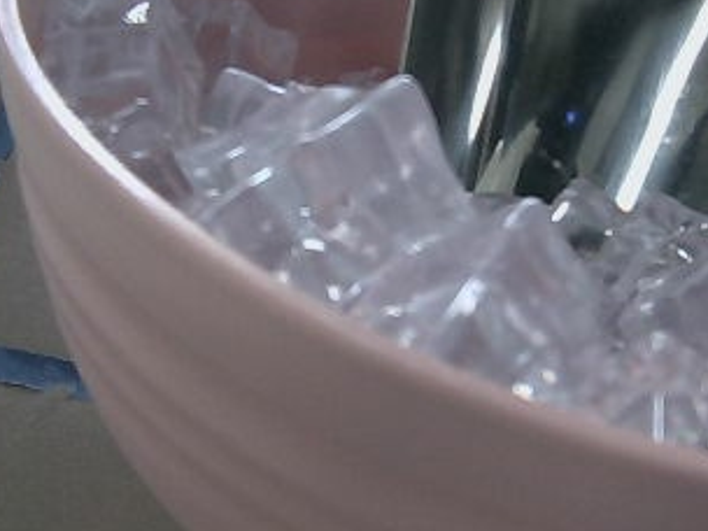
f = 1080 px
From where the camera stands, is pixel (222,310) or pixel (611,85) closer? Return JSON.
Answer: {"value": "pixel (222,310)"}
quick q: pixel (657,24) farther from cam than pixel (215,455)? Return JSON.
Answer: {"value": true}
In three-dimensional space, how far apart are pixel (301,282) and pixel (112,264)? Report lengths in centimetres. Return JSON.
Answer: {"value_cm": 5.6}
How far does the camera sit from pixel (301,282)? Report lengths in centimetres. Return JSON.
Answer: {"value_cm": 18.1}
What is the true 3D distance from pixel (669,192) to pixel (222,310)? Report lengths in centimetres. Return JSON.
Answer: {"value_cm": 13.6}
In three-dimensional space, how far apart are pixel (611,85) and pixel (215,455)? Report lengths in centimetres. Return JSON.
Answer: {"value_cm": 13.2}
